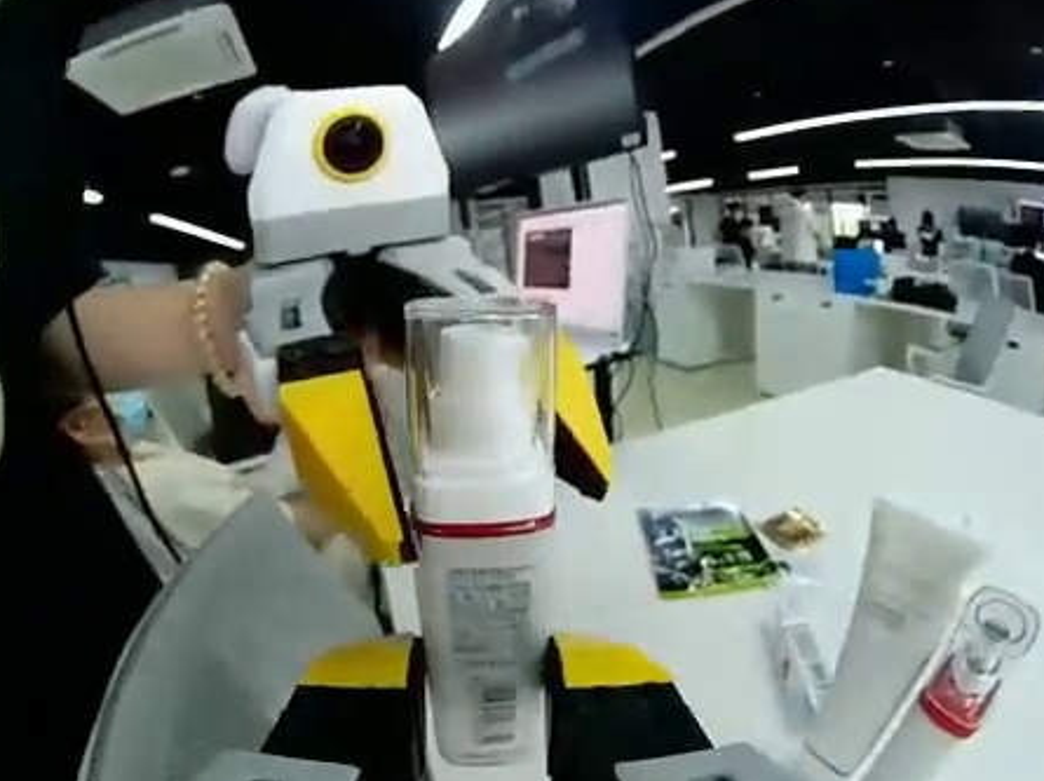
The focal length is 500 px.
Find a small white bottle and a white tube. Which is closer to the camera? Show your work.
Small white bottle: pixel (479, 352), depth ≈ 8.2 cm
White tube: pixel (902, 564), depth ≈ 15.0 cm
Comparison: 8.2 < 15.0
Closer: small white bottle
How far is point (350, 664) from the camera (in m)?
0.09
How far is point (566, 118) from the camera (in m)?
0.64
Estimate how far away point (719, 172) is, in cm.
454.8
